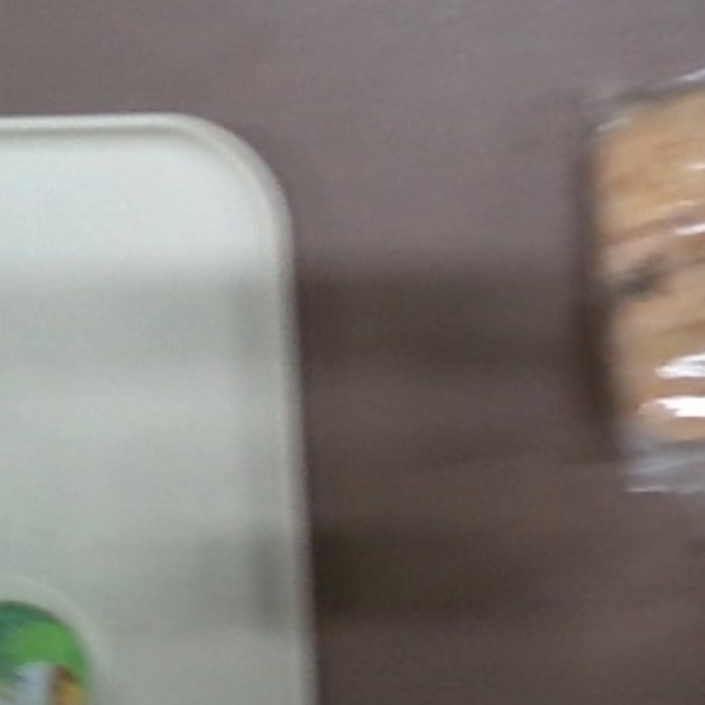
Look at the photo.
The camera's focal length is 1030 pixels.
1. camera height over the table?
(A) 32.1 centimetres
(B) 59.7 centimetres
(A)
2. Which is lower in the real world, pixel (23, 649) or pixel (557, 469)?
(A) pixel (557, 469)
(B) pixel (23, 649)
(A)
